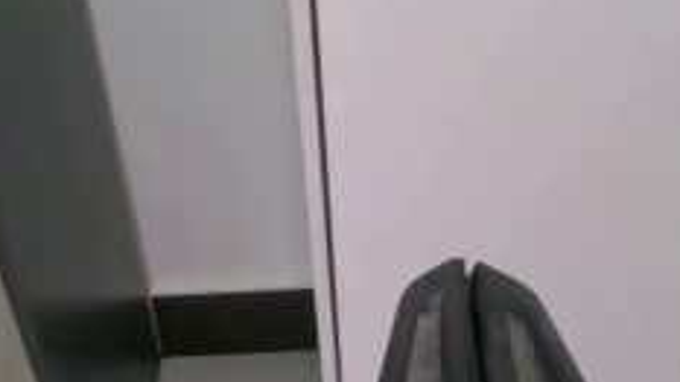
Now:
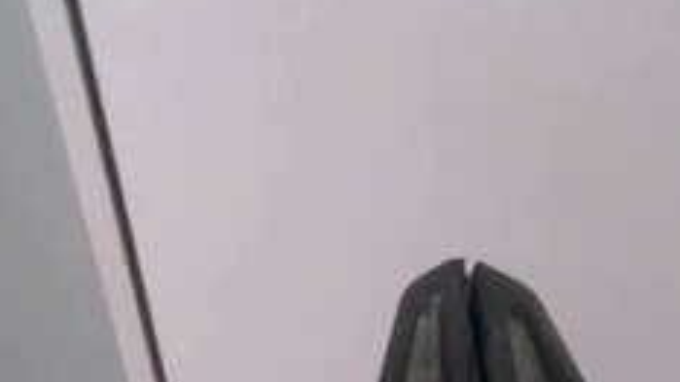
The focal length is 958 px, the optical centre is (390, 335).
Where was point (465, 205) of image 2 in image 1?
[541, 6]
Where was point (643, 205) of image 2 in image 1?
[668, 17]
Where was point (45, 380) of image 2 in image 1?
[197, 219]
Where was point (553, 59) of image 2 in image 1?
out of view
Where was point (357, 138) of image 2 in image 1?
out of view
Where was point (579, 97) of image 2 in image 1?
out of view
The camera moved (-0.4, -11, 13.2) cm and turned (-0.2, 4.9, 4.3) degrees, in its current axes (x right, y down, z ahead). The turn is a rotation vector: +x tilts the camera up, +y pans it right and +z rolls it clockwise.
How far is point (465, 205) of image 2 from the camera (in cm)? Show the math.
Same point in image 1: (541, 6)
Lens distortion: small
Without the rotation = (541, 6) rotated by (0.2, -4.9, -4.3) degrees = (433, -2)
Shift in y = -2 − 205 = -207 px
Pixels from centre = -2 − 335 = -337 px
Depth = (focal length × move down − pixels from centre × move ahead) ÷ shift = (958 × (-11) − (-337) × 13.2) ÷ (-207) = (-10538 − (-4448.4)) ÷ (-207) = -6089.6 ÷ (-207) = 29.4 cm
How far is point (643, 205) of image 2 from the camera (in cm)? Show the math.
Same point in image 1: (668, 17)
Lens distortion: small
Without the rotation = (668, 17) rotated by (0.2, -4.9, -4.3) degrees = (557, 3)
Shift in y = 3 − 205 = -202 px
Pixels from centre = 3 − 335 = -332 px
Depth = (focal length × move down − pixels from centre × move ahead) ÷ shift = (958 × (-11) − (-332) × 13.2) ÷ (-202) = (-10538 − (-4382.4)) ÷ (-202) = -6155.6 ÷ (-202) = 30.5 cm
